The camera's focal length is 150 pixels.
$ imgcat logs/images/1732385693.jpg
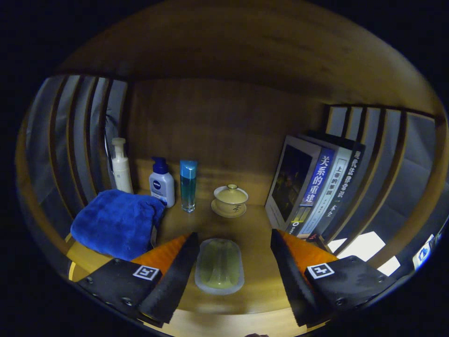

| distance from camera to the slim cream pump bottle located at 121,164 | 31.9 centimetres. |
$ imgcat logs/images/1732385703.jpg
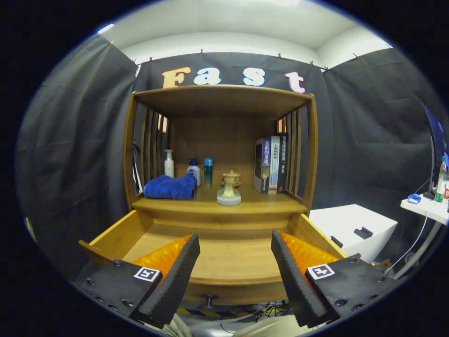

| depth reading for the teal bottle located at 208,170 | 68.1 centimetres. |
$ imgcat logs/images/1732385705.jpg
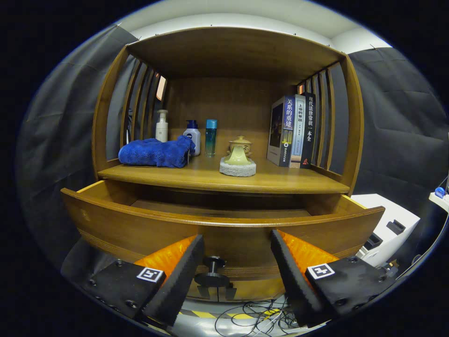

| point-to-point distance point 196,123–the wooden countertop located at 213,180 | 34.1 centimetres. |
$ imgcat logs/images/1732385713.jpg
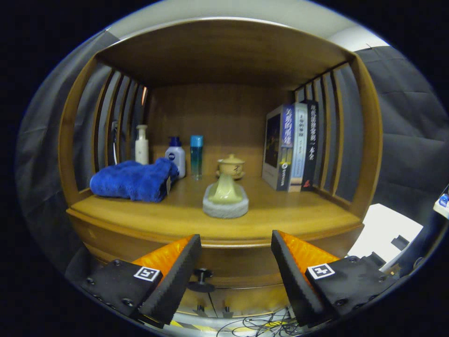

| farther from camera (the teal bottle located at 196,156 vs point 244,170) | Point 244,170. |
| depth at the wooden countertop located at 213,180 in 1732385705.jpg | 27.1 centimetres. |
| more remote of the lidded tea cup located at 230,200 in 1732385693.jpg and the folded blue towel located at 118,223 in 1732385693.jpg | The lidded tea cup. |
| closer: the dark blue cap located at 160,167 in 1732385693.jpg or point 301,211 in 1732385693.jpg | Point 301,211 in 1732385693.jpg. |
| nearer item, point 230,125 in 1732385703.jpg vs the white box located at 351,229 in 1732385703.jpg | The white box located at 351,229 in 1732385703.jpg. |
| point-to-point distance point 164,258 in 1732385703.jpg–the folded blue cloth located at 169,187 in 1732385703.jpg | 41.0 centimetres. |
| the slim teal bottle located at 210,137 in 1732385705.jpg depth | 52.1 centimetres. |
